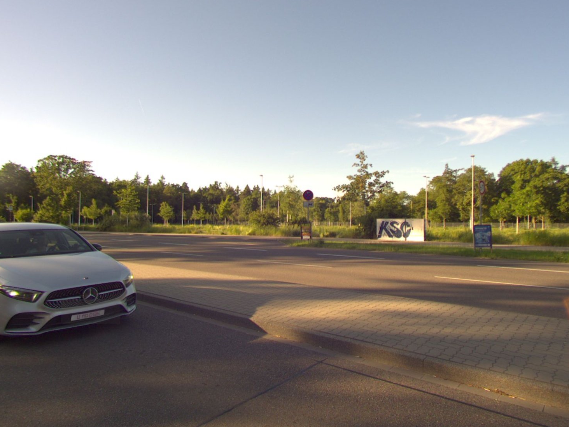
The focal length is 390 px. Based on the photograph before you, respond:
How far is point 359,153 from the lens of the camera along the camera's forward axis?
2894 cm

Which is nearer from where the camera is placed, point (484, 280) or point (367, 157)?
point (484, 280)

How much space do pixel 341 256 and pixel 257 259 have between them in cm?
329

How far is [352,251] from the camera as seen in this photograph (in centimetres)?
1875

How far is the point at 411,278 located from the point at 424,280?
309 millimetres

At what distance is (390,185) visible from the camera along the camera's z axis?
29087mm

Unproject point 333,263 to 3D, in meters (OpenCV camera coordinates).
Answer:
(1.58, 1.59, 12.76)

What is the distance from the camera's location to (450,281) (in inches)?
352

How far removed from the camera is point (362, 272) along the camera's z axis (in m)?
10.6

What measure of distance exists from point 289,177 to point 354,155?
27445mm

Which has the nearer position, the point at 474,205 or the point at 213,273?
the point at 213,273

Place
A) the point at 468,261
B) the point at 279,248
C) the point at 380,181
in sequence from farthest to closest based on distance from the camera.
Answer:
the point at 380,181 → the point at 279,248 → the point at 468,261

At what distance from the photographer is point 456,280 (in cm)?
894

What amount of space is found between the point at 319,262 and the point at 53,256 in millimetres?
8717

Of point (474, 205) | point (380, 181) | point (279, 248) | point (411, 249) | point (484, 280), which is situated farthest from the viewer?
point (474, 205)

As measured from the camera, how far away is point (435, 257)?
15263 mm

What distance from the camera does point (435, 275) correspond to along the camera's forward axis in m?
9.86

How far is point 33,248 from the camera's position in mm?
7094

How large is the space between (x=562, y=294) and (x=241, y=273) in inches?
273

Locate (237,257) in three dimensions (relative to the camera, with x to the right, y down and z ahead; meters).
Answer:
(-1.83, 1.67, 15.20)

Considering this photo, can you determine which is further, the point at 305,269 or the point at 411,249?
the point at 411,249

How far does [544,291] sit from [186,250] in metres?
14.9

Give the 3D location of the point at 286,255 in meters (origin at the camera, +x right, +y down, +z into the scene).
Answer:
(0.10, 1.64, 15.46)
